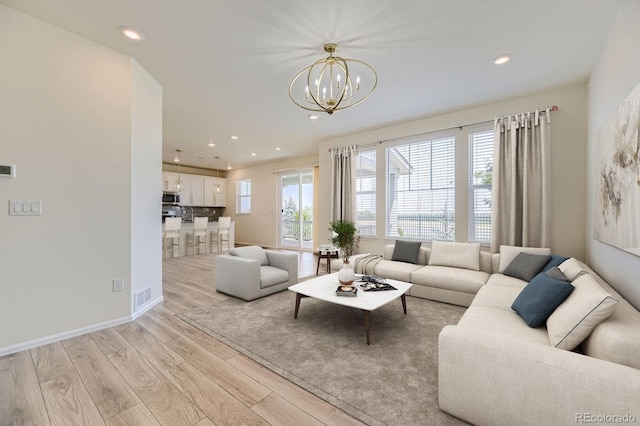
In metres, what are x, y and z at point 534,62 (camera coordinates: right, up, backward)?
(2.42, 1.70, -2.91)

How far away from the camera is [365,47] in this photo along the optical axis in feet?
8.64

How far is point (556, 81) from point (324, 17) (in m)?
3.24

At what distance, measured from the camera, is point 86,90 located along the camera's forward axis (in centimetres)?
255

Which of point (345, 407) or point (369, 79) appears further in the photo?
point (369, 79)

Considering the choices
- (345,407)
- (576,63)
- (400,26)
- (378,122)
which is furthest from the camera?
(378,122)

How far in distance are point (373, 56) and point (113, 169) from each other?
301 centimetres

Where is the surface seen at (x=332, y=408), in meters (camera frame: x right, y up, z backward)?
(0.08, -1.20, -1.58)

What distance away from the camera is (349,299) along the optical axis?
2.54 meters

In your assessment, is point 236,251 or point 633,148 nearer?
point 633,148

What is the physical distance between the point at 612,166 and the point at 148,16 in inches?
162

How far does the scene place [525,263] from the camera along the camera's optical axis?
3.11 meters

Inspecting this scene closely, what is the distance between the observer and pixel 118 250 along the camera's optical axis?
108 inches

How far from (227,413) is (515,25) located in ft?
12.3

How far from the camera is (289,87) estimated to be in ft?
10.8

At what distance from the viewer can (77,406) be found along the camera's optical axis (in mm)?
1594

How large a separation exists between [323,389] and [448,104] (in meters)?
4.21

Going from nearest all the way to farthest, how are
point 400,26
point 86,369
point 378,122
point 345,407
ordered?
1. point 345,407
2. point 86,369
3. point 400,26
4. point 378,122

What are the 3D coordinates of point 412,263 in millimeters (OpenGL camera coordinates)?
(1481, -808, -4137)

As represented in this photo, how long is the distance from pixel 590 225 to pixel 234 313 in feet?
14.4

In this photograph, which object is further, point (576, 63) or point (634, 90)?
point (576, 63)

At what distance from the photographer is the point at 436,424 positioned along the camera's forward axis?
1447mm

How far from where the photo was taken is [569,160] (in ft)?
11.5
